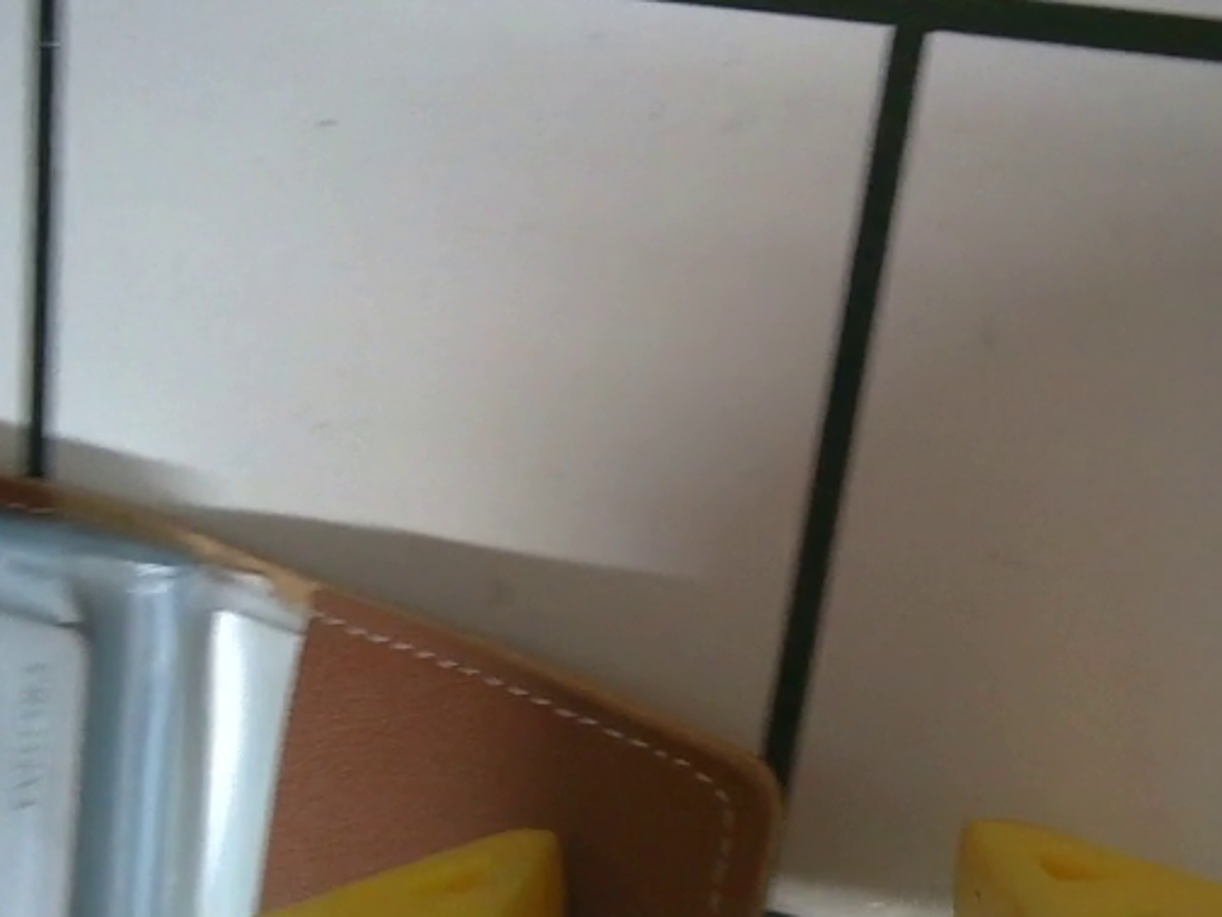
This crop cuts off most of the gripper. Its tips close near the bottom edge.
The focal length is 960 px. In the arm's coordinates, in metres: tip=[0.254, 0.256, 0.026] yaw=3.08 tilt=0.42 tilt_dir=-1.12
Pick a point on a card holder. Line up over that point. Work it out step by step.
Card holder: at (434, 739)
Spot straight below the gripper: (776, 836)
Offset right in the picture ≈ -0.039 m
Offset up in the picture ≈ 0.010 m
Picture right, in the arm's axes = (cos(yaw), sin(yaw)) = (cos(3.08), sin(3.08)) = (-0.998, 0.062)
Picture up, in the arm's axes = (-sin(yaw), cos(yaw)) = (-0.062, -0.998)
Move = offset right × picture right + offset up × picture up = -0.039 × (-0.998, 0.062) + 0.010 × (-0.062, -0.998) = (0.038, -0.012) m
Goal = tip + move = (0.254, 0.256) + (0.038, -0.012) = (0.292, 0.244) m
Length of the move = √(0.038² + (-0.012)²) = 0.040 m
Lined up already (within 0.02 m)? 0.040 ≥ 0.02, so no
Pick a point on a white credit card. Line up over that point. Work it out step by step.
White credit card: at (25, 666)
Spot straight below the gripper: (776, 836)
Offset right in the picture ≈ -0.087 m
Offset up in the picture ≈ 0.019 m
Picture right, in the arm's axes = (cos(yaw), sin(yaw)) = (cos(3.08), sin(3.08)) = (-0.998, 0.062)
Picture up, in the arm's axes = (-sin(yaw), cos(yaw)) = (-0.062, -0.998)
Move = offset right × picture right + offset up × picture up = -0.087 × (-0.998, 0.062) + 0.019 × (-0.062, -0.998) = (0.086, -0.024) m
Goal = tip + move = (0.254, 0.256) + (0.086, -0.024) = (0.340, 0.232) m
Length of the move = √(0.086² + (-0.024)²) = 0.089 m
Lined up already (within 0.02 m)? 0.089 ≥ 0.02, so no
